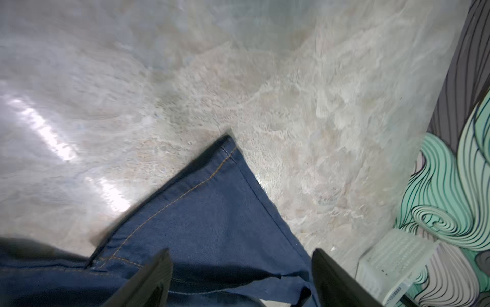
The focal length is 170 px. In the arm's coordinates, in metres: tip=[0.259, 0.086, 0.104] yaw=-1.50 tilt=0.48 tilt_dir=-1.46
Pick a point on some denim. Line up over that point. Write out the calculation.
Denim: at (240, 259)
Where the gripper would land: (199, 174)
Error right in the image ≈ 0.046 m
Error up in the image ≈ -0.156 m
Image right, in the arm's axes = (cos(yaw), sin(yaw)) = (cos(-1.50), sin(-1.50)) = (0.071, -0.997)
Image up, in the arm's axes = (-sin(yaw), cos(yaw)) = (0.997, 0.071)
Move = error right · image right + error up · image up = 0.046 · (0.071, -0.997) + (-0.156) · (0.997, 0.071) = (-0.152, -0.057) m
Target = tip + move = (0.259, 0.086) + (-0.152, -0.057) = (0.107, 0.029) m
Length of the move = √((-0.152)² + (-0.057)²) = 0.162 m
Lined up to begin with (within 0.02 m)? 0.162 ≥ 0.02, so no
